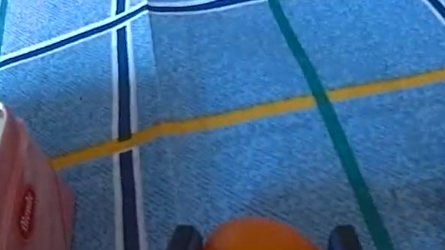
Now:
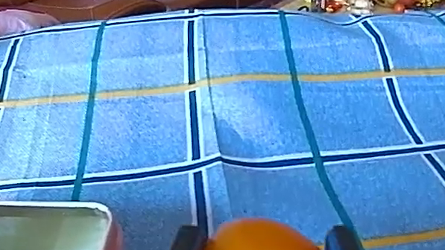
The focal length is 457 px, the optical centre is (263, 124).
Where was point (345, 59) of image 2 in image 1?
out of view
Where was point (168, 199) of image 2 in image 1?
[87, 68]
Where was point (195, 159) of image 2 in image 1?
[120, 13]
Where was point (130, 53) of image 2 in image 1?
out of view
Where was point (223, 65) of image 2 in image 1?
out of view
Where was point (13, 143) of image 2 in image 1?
out of view
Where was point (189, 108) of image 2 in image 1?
out of view
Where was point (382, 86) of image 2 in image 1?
out of view
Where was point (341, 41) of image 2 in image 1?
out of view
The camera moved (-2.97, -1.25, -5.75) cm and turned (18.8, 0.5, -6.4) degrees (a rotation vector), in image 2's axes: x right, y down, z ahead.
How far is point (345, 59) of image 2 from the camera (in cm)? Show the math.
Same point in image 1: out of view, so can't triangulate
Estimated depth ≈ 36.0 cm
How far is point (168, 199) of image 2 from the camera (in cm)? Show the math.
Same point in image 1: (87, 68)
Lens distortion: too large to triangulate
Estimated depth ≈ 25.8 cm
